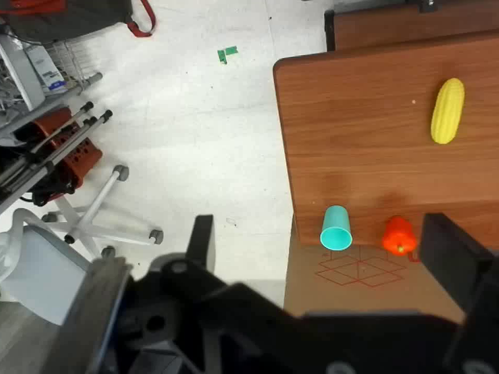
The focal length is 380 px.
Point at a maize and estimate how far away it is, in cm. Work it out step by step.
Location: (447, 110)
Endpoints: (439, 144), (455, 78)
Span in the image = √((455 − 439)² + (144 − 78)²) = 68 px
Physical span ≈ 9.8 cm
Depth = focal length × physical span / span in the image = 380 × 9.8 / 68 = 54.8 cm
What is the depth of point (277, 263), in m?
1.948
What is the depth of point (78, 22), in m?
1.227
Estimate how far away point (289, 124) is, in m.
0.608
